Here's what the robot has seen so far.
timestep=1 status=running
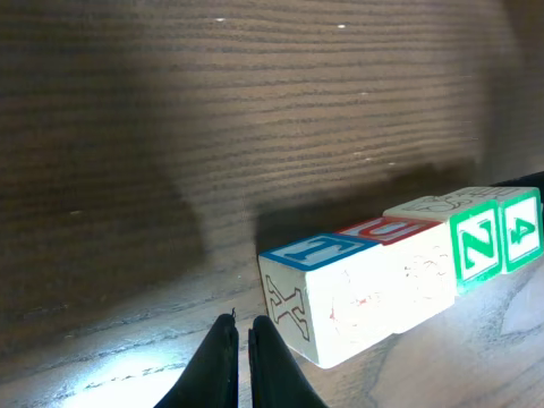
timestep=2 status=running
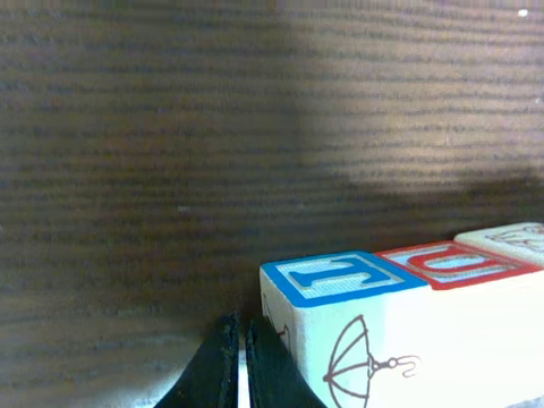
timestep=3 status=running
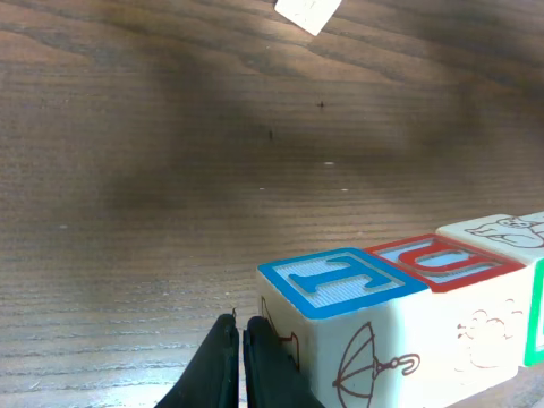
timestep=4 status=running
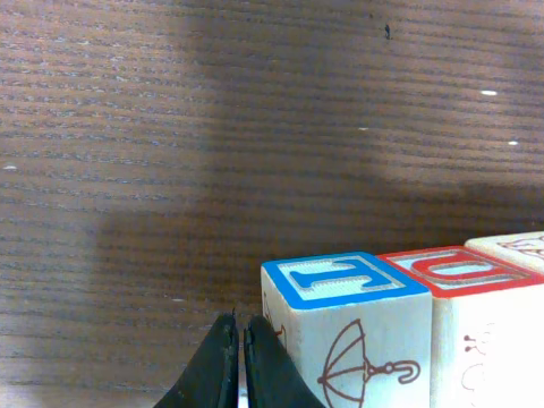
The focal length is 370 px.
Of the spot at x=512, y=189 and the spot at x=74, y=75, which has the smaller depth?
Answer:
spot at x=74, y=75
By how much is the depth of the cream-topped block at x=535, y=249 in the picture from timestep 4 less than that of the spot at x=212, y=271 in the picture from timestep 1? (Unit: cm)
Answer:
2.1
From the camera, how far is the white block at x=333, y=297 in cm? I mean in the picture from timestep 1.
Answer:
10.8
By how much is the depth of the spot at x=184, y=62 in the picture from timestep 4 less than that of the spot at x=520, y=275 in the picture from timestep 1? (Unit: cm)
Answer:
11.3
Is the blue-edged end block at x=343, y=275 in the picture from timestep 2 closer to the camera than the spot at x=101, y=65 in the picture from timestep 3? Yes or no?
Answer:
Yes.
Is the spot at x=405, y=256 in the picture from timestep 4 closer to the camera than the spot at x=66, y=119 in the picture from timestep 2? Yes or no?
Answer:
No.
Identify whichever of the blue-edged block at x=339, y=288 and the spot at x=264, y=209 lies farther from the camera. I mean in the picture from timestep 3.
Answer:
spot at x=264, y=209
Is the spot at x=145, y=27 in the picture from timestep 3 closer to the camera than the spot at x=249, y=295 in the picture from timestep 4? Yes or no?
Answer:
No.
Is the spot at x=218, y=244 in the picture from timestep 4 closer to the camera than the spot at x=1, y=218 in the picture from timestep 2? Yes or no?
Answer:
No.
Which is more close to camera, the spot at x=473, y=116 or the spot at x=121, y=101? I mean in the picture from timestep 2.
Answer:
spot at x=121, y=101
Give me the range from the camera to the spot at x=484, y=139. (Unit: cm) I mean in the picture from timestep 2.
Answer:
11.7
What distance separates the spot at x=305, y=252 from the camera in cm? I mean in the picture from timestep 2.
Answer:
10.2
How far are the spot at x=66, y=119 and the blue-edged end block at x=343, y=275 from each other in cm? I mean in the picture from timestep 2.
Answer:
7.2
